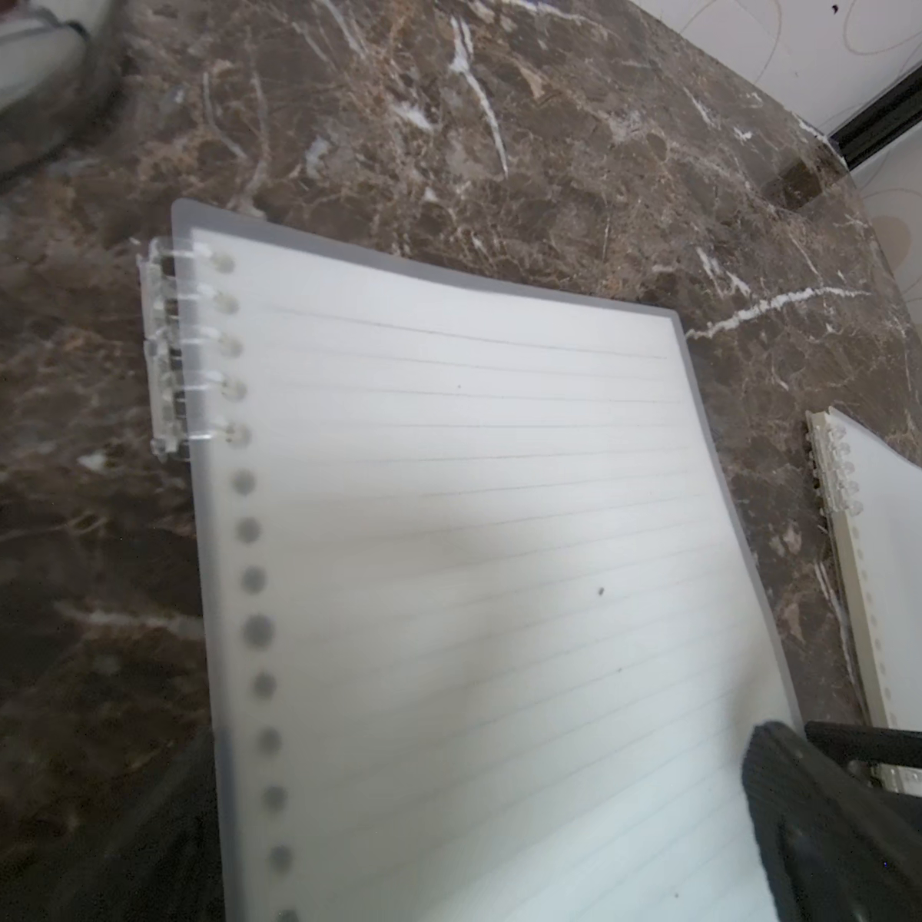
Euclidean distance to the smaller notebook at (912, 575) from fingertips (centimeters): 28.2
